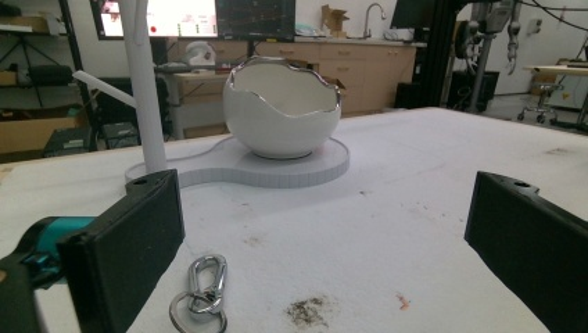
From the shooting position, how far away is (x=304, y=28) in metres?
3.03

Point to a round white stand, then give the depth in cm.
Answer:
(298, 167), 32.0 cm

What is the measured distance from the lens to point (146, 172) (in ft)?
0.98

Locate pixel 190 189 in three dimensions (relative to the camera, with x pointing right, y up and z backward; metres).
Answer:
(-0.101, -0.022, -0.293)

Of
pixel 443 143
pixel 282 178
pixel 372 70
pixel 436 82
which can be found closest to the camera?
pixel 282 178

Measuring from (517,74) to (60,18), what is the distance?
17.696ft

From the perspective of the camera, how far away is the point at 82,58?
263.0cm

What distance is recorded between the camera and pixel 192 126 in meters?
2.21

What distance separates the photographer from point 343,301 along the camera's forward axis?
0.17 metres

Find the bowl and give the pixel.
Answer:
[283, 106]

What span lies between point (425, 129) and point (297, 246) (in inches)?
16.62

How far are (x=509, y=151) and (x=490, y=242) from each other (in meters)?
0.45

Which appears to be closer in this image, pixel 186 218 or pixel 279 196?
pixel 186 218

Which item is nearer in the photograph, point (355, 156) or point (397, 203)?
point (397, 203)

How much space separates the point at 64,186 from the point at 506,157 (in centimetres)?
53.2

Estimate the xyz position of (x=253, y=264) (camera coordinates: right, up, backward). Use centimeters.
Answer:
(-2.7, -6.3, -19.5)

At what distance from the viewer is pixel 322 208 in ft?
0.87

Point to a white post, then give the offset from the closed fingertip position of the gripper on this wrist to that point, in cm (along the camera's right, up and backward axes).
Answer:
(144, 90), offset (-14.3, 7.5, -15.4)

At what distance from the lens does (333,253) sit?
0.21 meters

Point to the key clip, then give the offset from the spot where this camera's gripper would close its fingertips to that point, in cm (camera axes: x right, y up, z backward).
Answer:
(201, 293), offset (-6.1, -6.3, -5.2)

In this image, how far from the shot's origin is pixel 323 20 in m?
3.18
